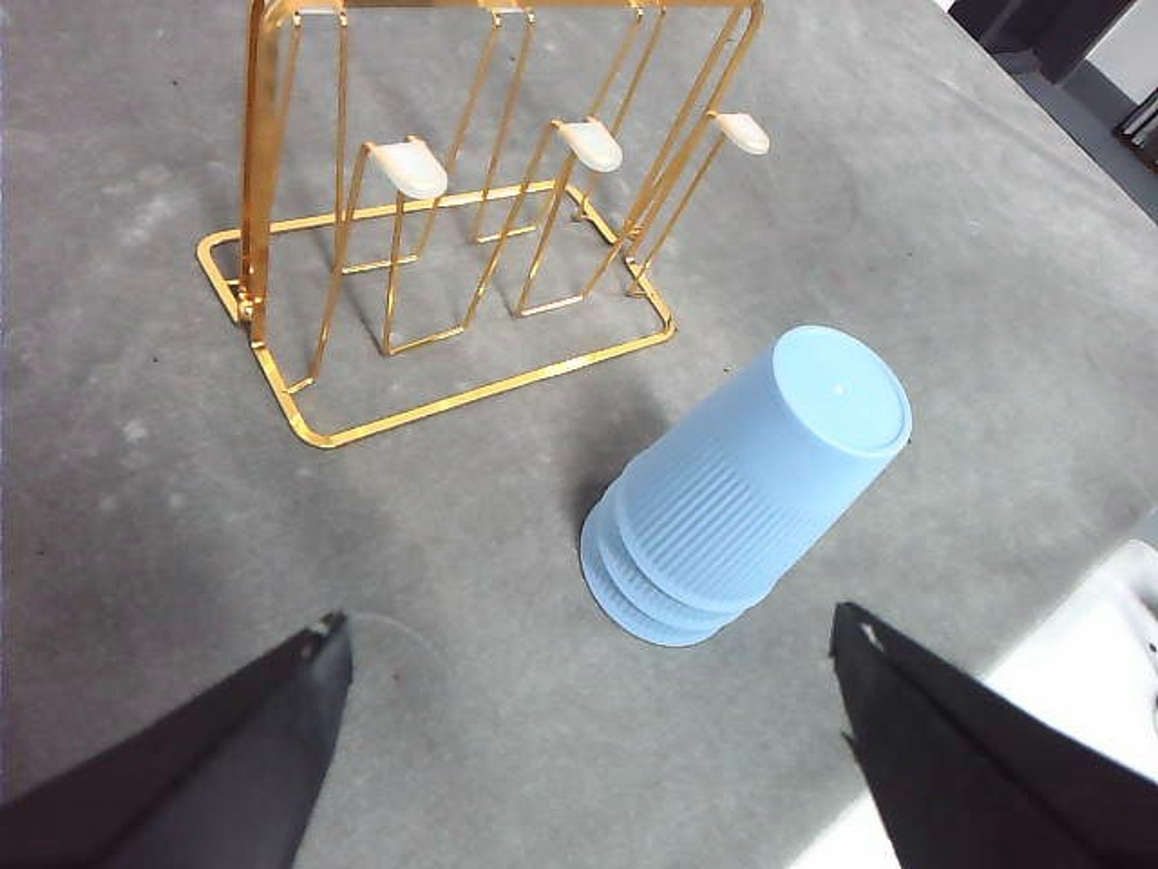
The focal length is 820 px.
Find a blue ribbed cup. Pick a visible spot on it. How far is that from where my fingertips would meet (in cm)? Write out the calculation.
Where the fingertips would meet: pixel (599, 633), depth ≈ 12.3 cm
Blue ribbed cup: pixel (717, 507), depth ≈ 30.2 cm
Ahead = object depth - fingertip depth = 30.2 - 12.3 = 17.9 cm
Right of the fingertips ≈ 4.5 cm
Down from the fingertips ≈ -0.3 cm
Total distance = sqrt(ahead^2 + right^2 + down^2) = sqrt(17.9^2 + 4.5^2 + (-0.3)^2) = 18.5 cm
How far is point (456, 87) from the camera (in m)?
0.545
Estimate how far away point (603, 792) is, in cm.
33.8
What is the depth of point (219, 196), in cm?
42.6
